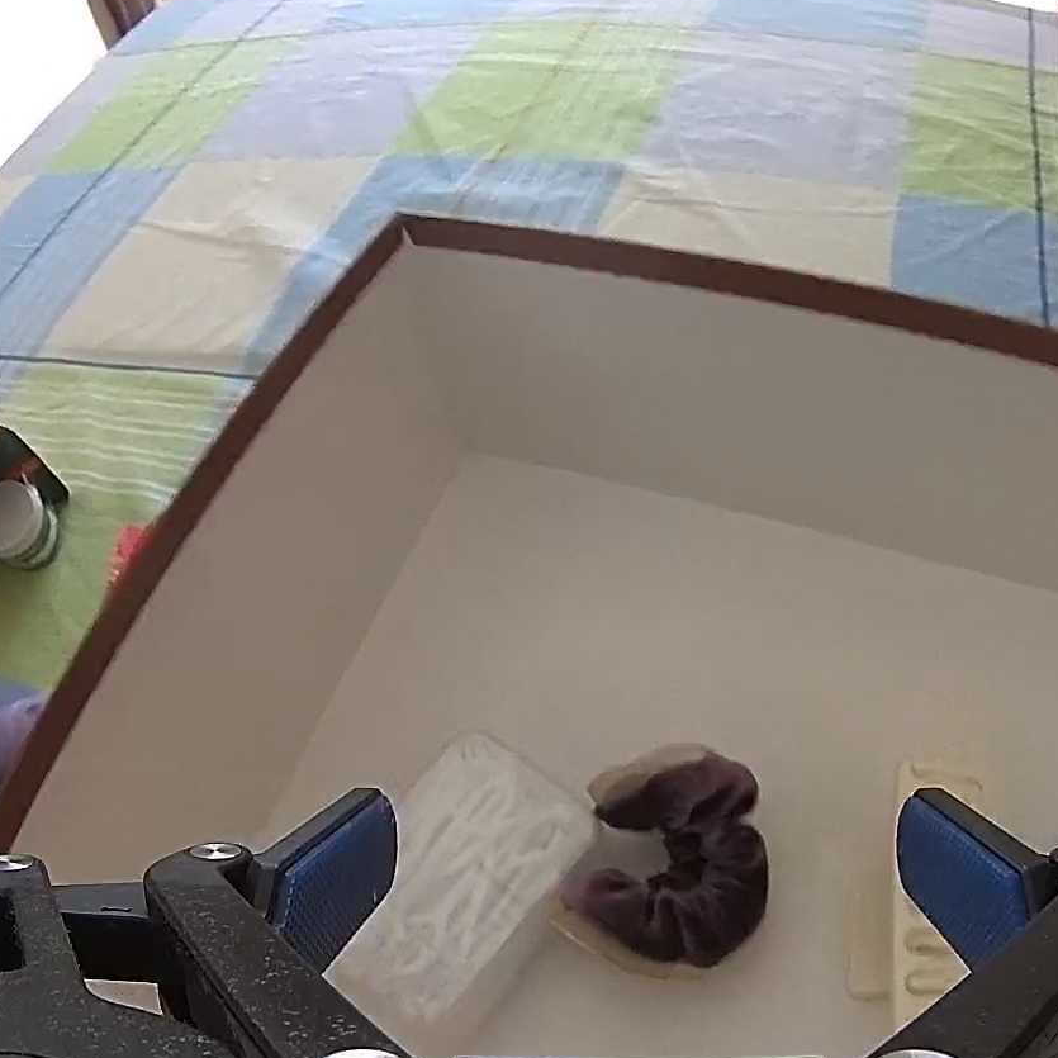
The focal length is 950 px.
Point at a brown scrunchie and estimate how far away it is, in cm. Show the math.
Pixel: (692, 912)
Edges: (640, 954), (725, 758)
Size in the image = sqrt((725 - 640)^2 + (954 - 758)^2) = 214 px
Physical size: about 5.7 cm
Distance = focal length * physical size / size in the image = 950 * 5.7 / 214 = 25.3 cm
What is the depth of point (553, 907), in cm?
24.8
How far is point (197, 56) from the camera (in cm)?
59.7
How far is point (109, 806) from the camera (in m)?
0.21
